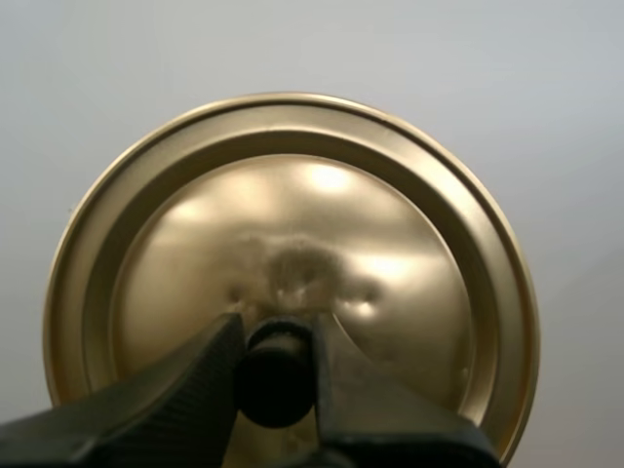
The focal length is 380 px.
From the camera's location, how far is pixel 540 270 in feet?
1.658

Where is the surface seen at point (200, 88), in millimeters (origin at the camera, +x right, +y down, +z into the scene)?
(-148, -182, 472)

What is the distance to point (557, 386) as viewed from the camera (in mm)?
538

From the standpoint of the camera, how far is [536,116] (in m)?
0.482

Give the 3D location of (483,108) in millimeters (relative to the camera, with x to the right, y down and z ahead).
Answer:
(209, -159, 480)

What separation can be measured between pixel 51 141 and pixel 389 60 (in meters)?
0.436

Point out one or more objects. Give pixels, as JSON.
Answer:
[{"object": "lid", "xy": [293, 263]}]

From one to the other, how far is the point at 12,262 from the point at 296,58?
44.7cm

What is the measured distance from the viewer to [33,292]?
1.598ft

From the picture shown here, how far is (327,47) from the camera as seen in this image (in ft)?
1.551

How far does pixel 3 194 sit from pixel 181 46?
0.294 meters

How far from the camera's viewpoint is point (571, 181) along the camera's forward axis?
1.606 ft

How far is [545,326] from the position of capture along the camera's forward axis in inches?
20.52

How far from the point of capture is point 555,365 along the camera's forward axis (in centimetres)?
53.2

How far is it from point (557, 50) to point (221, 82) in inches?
16.80
